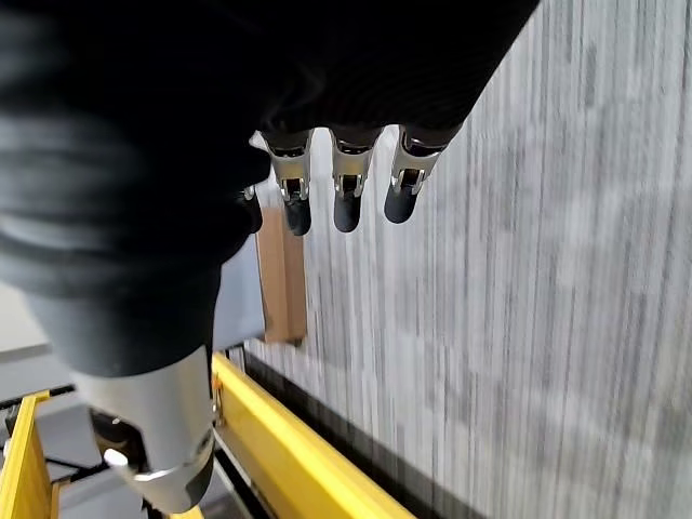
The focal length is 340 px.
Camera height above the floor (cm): 60.4
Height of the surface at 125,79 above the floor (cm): 59.2
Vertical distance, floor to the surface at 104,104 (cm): 59.4
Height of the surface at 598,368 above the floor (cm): 0.0
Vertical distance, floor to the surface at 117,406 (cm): 59.9
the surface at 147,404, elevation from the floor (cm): 59.4
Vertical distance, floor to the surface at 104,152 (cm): 59.5
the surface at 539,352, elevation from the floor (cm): 0.0
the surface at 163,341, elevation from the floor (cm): 59.0
